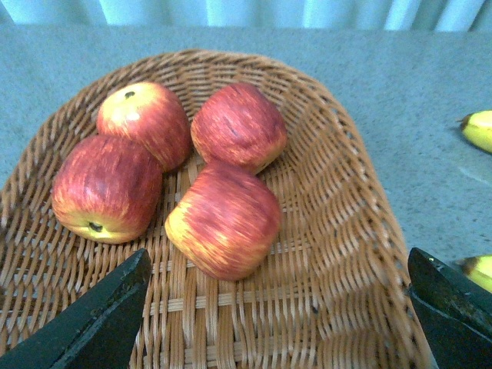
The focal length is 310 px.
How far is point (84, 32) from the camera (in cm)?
46.8
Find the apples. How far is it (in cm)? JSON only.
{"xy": [226, 220], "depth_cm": 17.2}
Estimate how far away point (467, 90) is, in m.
0.356
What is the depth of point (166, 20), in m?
0.476
